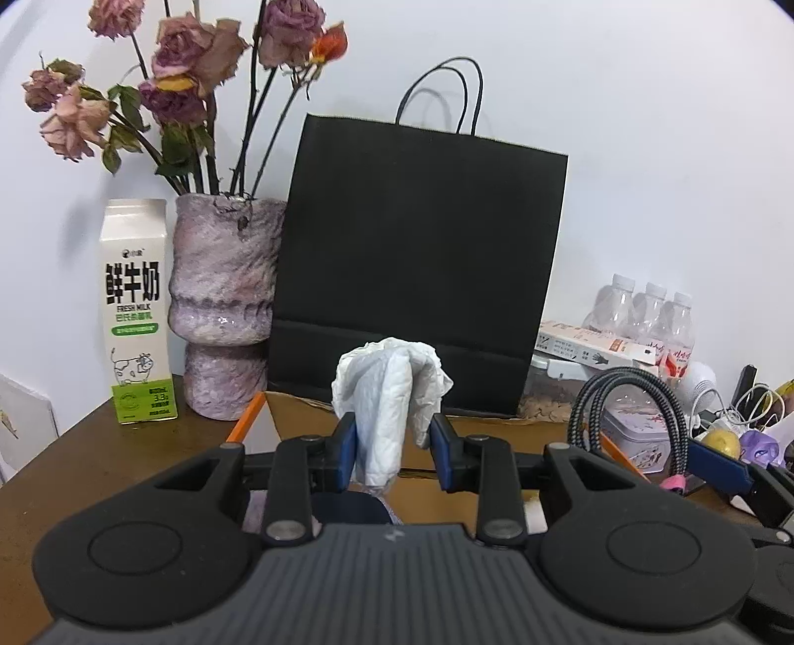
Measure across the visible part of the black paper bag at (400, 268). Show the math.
Real size ≈ 24.9 cm
Endpoints: (279, 252), (547, 289)
Size in the image = √((547 - 279)² + (289 - 252)²) = 271 px
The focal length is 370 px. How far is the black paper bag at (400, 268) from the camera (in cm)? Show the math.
Depth = focal length × real size / size in the image = 370 × 24.9 / 271 = 34.0 cm
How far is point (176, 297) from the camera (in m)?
0.322
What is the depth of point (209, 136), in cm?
26.7
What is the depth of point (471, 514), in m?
0.294
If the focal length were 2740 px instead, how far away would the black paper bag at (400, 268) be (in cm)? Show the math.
Depth = focal length × real size / size in the image = 2740 × 24.9 / 271 = 251.8 cm
